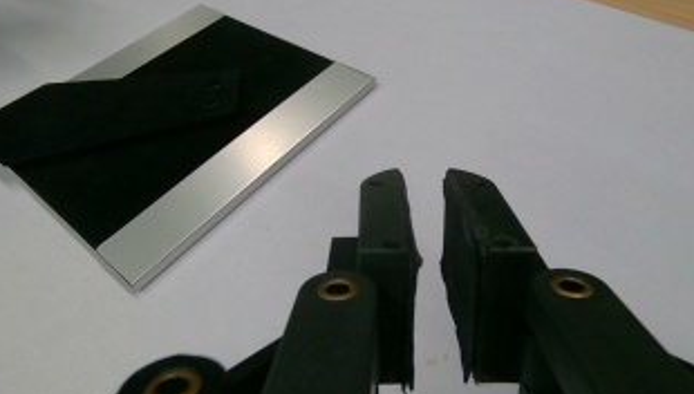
Tell me the distance between the camera and the point at column 368, row 63.
28.7cm
Which of the point at column 280, row 124 and the point at column 325, row 19 is at the greater distance from the camera?
the point at column 325, row 19
From where this photo was taken, how far away is the point at column 191, row 66?
30.2cm
Please report the distance between the lens and the point at column 372, row 256.
7.6cm
Estimate depth: the point at column 153, row 260.
21.2cm
Camera distance of the point at column 538, row 30?
29.1cm
Find the distance between the point at column 325, row 19 and the point at column 372, row 256.
27.9cm
